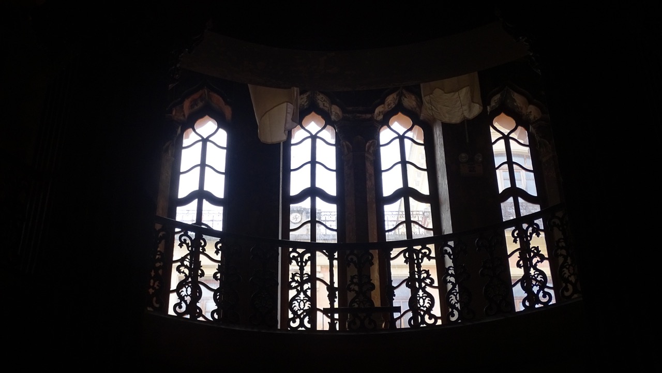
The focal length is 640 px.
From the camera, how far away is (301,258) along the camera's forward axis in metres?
6.94

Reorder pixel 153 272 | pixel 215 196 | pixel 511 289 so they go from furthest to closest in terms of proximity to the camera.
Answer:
1. pixel 215 196
2. pixel 511 289
3. pixel 153 272

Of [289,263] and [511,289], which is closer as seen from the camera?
[289,263]

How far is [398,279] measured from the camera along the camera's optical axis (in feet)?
31.7

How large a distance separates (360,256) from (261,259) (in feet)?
3.49

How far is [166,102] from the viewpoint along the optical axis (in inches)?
209

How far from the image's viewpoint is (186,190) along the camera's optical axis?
987 cm

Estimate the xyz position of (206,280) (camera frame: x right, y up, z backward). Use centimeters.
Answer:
(-189, -141, -964)

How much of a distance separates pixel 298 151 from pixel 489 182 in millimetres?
3075

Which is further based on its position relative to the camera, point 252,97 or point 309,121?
point 309,121

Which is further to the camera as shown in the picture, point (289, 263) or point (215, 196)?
point (215, 196)

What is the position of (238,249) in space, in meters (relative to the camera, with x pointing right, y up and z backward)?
(-0.98, -0.67, -6.81)

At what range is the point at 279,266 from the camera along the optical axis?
9.01 m

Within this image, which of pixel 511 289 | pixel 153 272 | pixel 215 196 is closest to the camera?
pixel 153 272

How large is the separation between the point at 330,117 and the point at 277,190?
1.79m

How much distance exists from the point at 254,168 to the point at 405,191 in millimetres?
2394

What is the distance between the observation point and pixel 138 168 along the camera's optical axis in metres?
4.81

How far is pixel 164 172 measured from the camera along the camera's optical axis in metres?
9.72

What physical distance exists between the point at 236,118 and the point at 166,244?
416 cm

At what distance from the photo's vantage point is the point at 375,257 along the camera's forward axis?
9.49 metres

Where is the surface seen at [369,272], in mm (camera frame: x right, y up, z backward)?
(544, -1229, -9141)

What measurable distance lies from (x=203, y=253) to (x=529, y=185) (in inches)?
227

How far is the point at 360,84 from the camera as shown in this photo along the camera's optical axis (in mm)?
8023
